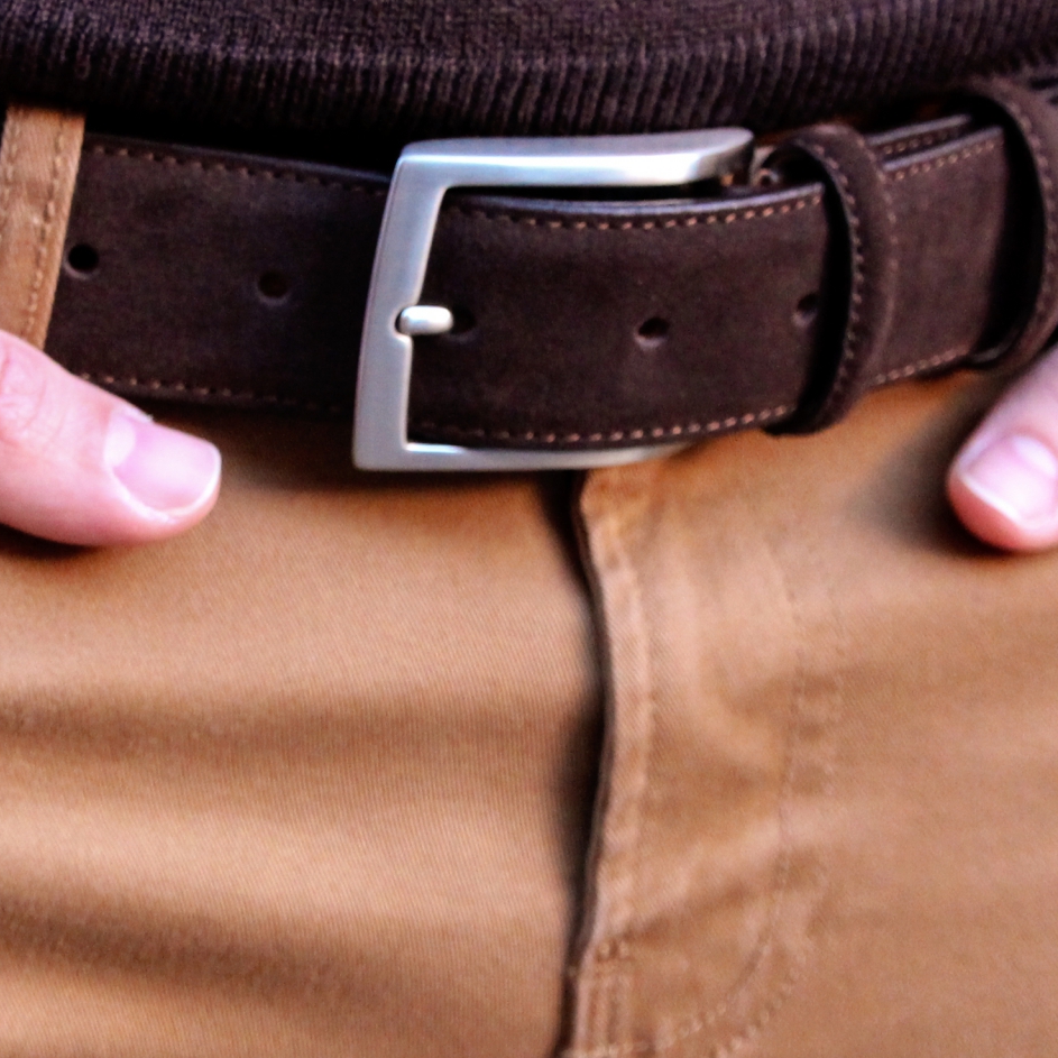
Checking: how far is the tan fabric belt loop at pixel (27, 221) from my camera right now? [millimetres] 386 millimetres.
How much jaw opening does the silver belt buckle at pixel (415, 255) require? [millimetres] 50 millimetres.
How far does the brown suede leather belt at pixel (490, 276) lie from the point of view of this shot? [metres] 0.386 metres.
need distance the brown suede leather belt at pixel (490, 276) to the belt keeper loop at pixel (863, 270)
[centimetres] 5.2 centimetres.
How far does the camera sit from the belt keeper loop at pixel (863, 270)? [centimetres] 39.9 centimetres.
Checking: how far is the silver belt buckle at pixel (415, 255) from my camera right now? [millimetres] 383 millimetres.
